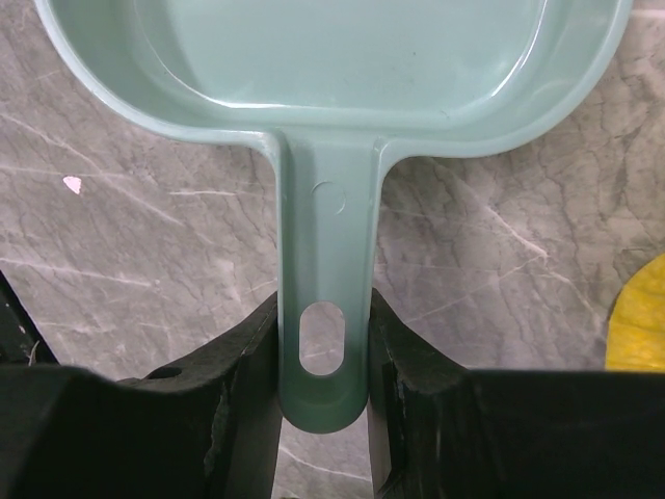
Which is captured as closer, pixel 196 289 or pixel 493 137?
pixel 493 137

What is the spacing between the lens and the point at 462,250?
0.164 meters

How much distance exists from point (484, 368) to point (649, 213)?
9.2 centimetres

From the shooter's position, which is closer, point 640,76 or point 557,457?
point 557,457

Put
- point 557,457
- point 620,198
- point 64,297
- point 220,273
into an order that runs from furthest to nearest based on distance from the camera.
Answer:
point 64,297 > point 220,273 > point 620,198 > point 557,457

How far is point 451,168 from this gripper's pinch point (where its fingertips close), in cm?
6.7

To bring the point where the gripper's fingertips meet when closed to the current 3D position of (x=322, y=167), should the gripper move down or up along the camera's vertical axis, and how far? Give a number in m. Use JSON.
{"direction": "up", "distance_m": 0.038}

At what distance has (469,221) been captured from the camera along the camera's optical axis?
16.0 cm

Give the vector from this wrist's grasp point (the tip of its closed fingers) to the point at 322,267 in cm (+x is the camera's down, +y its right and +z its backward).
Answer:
(-1.3, 0.1, 3.9)

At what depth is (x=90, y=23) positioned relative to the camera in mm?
100

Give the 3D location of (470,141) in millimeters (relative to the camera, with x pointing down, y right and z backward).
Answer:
(-24, 30, -94)

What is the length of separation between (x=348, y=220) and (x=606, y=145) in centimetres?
10.1

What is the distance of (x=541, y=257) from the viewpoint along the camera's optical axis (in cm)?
15.9

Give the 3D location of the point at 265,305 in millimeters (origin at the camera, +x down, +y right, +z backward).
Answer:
(18, -23, -126)

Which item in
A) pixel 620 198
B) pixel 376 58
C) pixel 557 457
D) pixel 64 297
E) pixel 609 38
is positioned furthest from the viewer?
pixel 64 297

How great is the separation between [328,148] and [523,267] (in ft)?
0.338

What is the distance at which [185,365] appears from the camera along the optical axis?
0.080 m

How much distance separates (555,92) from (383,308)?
0.234 ft

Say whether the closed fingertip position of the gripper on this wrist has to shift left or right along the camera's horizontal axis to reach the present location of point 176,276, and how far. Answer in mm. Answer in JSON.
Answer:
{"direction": "left", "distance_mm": 74}

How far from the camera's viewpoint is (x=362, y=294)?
113mm

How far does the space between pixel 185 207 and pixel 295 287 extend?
96 millimetres

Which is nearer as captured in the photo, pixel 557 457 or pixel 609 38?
pixel 557 457

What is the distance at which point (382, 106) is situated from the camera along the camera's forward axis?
11.8cm

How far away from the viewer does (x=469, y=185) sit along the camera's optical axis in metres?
0.154

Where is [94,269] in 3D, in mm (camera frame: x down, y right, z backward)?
(11, -124, -205)

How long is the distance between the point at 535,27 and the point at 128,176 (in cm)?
16.6

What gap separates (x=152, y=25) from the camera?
11.6 cm
